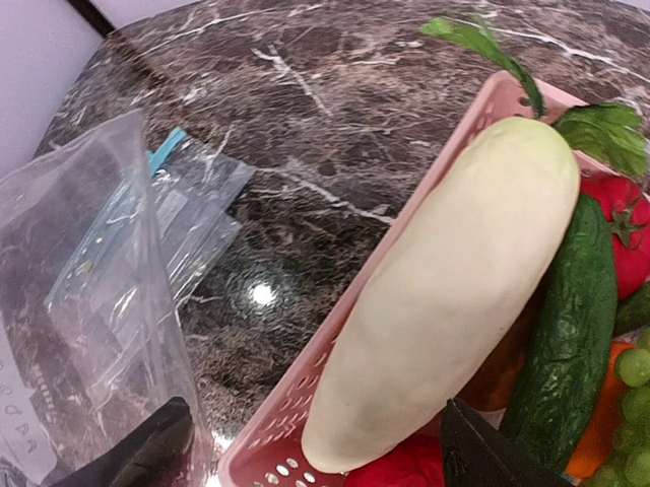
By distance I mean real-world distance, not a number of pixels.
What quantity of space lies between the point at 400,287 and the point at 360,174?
161 millimetres

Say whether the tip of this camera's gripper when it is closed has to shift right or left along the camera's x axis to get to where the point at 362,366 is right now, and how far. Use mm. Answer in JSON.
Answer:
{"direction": "right", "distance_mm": 19}

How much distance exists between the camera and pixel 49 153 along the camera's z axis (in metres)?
0.465

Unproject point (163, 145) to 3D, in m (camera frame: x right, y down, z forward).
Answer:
(-0.164, -0.106, 0.340)

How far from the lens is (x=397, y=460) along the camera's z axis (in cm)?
14.3

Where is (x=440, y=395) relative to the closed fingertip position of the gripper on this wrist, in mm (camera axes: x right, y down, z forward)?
(52, 11, 36)

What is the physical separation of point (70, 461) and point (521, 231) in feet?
1.477

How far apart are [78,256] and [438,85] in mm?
427

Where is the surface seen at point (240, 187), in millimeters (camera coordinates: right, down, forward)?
(-66, -50, 300)

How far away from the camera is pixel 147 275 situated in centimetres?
30.3

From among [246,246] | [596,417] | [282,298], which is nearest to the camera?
[596,417]

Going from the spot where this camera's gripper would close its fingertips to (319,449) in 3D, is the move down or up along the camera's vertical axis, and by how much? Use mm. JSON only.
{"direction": "down", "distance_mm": 44}

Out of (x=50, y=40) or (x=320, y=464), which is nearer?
(x=320, y=464)

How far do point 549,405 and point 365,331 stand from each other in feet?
0.298

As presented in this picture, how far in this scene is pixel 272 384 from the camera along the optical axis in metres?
0.240

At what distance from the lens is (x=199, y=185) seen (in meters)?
0.318

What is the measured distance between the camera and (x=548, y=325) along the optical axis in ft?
0.427

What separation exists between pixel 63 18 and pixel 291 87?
64.1cm

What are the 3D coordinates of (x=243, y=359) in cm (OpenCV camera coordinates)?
(-5.5, 8.8, 25.3)

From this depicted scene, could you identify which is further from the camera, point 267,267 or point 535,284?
point 267,267

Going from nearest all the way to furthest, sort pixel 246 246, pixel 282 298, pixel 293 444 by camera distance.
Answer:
pixel 293 444
pixel 282 298
pixel 246 246

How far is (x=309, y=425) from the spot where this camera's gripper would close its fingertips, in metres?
0.066

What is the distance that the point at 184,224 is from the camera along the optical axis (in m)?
0.306

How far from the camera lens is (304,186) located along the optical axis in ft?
0.941

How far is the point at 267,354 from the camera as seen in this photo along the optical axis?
0.248m

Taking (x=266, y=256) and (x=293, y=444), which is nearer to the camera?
(x=293, y=444)

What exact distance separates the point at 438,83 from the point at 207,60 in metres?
0.294
